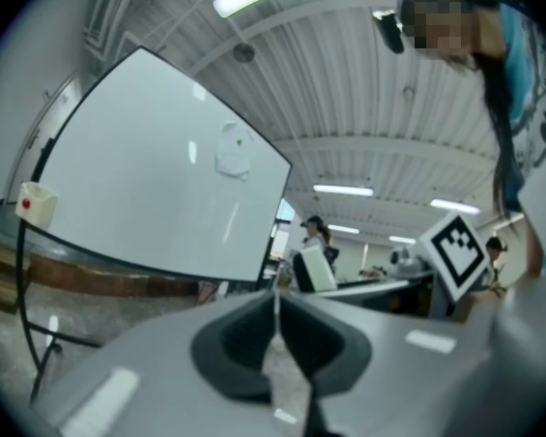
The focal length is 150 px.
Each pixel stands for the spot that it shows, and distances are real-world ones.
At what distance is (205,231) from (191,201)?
17.1cm

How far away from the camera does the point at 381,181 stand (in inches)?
117.18

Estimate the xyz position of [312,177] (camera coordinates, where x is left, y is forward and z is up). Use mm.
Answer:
(-1079, 3814, 1127)

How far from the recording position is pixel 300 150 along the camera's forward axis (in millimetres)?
2655

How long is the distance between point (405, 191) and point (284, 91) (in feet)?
12.022

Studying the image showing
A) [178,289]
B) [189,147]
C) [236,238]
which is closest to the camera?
[189,147]

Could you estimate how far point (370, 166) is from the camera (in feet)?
8.800

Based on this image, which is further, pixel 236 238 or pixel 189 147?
pixel 236 238

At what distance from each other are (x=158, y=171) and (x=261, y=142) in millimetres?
662

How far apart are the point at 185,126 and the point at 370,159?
3.131 m

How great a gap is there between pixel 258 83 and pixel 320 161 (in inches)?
81.43

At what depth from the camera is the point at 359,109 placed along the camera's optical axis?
1632 mm

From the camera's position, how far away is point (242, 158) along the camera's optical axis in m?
0.845

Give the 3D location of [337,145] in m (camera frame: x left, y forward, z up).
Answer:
(-1.121, 2.251, 1.277)

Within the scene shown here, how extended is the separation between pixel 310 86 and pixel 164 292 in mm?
3564

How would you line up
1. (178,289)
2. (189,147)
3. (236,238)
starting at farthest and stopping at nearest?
(178,289), (236,238), (189,147)

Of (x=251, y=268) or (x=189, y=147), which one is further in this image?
(x=251, y=268)

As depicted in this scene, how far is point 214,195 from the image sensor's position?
2.469 feet

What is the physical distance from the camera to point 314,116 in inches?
79.97

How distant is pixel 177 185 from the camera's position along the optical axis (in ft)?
2.012

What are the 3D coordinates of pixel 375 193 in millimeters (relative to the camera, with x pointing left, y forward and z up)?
(-2901, 3584, 705)

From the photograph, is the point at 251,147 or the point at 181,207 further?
the point at 251,147

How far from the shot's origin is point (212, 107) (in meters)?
0.667
